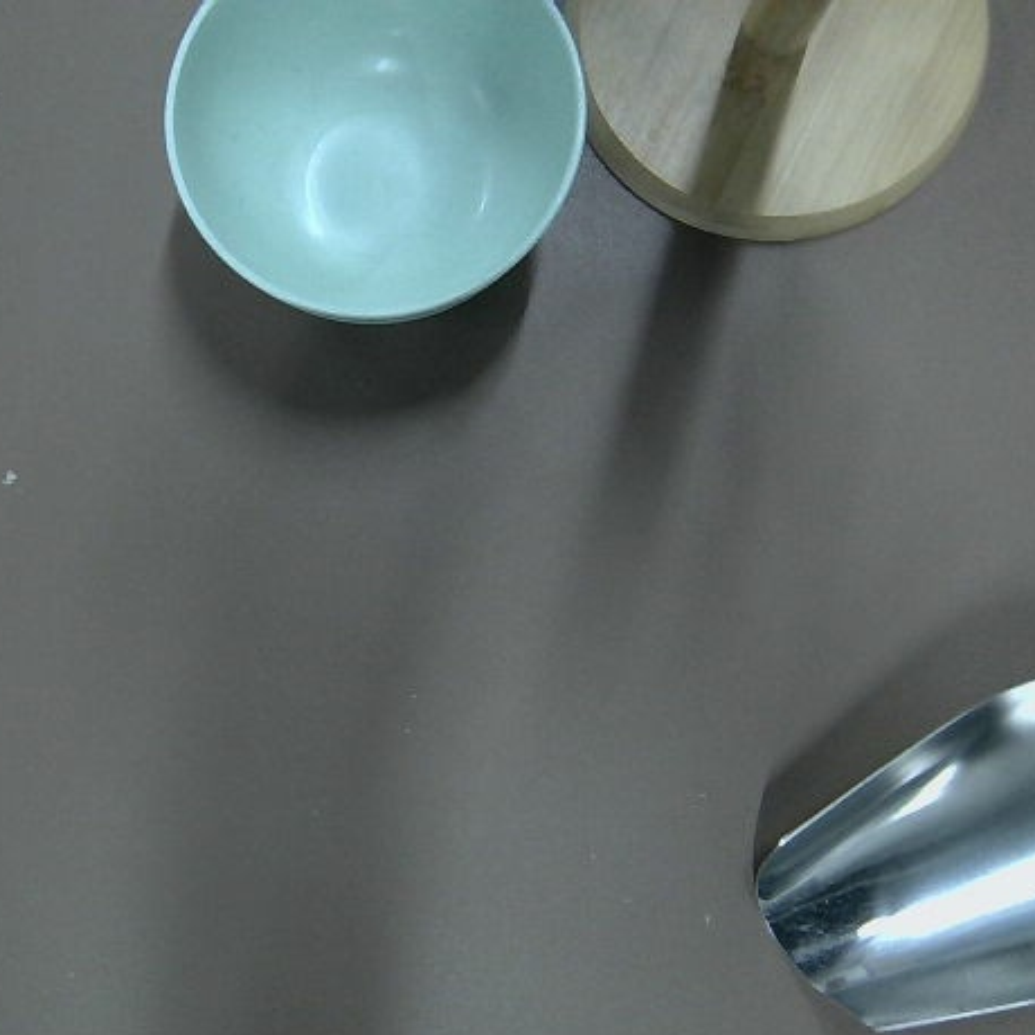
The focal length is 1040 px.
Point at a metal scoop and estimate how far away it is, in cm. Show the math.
Location: (925, 901)
Opposite edges: (912, 748), (962, 1016)
Apparent size = sqrt((962 - 912)^2 + (1016 - 748)^2) = 273 px
True size: about 9.0 cm
Distance = focal length * true size / apparent size = 1040 * 9.0 / 273 = 34.3 cm
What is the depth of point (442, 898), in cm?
36.8
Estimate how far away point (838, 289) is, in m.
0.38
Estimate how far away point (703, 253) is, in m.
0.38
